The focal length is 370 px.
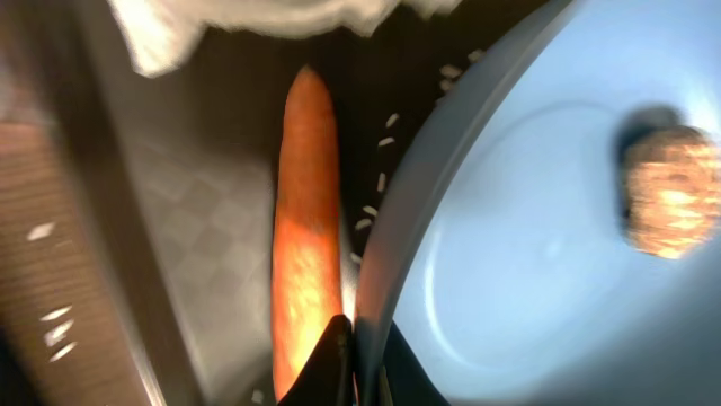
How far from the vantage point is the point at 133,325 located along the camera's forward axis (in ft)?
0.475

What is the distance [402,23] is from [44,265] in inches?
6.26

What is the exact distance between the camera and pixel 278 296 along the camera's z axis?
0.134 metres

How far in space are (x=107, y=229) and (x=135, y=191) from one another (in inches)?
0.72

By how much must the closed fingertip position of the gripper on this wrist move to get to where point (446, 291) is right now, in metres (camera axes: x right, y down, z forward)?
(0.032, -0.001, 0.043)

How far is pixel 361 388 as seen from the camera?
0.233ft

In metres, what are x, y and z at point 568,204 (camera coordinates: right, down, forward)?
(0.082, 0.000, 0.145)

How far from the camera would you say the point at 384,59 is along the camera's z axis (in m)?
0.134

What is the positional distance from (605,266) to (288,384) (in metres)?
0.142

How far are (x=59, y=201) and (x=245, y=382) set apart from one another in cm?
10.2

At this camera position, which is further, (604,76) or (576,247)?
(576,247)

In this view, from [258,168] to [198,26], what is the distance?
0.051 meters

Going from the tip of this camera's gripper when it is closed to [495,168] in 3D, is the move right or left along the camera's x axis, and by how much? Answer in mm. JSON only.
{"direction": "right", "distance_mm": 48}

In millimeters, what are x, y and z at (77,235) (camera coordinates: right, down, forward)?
(-105, 11, 133)

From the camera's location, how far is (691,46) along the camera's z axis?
4.90 inches

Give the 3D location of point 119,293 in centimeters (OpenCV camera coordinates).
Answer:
(-9.4, 3.5, 14.1)

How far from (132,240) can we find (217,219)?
0.106ft

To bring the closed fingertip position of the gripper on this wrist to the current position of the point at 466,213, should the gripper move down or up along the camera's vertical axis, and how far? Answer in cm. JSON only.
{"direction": "up", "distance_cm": 3.0}

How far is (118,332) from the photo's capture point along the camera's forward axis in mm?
145

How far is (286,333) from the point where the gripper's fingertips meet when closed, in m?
0.049

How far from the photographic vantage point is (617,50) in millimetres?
121

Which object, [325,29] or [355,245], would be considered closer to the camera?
[325,29]

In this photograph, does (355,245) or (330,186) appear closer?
(330,186)

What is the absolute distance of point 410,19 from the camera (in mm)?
132

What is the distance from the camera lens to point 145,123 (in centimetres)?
12.7
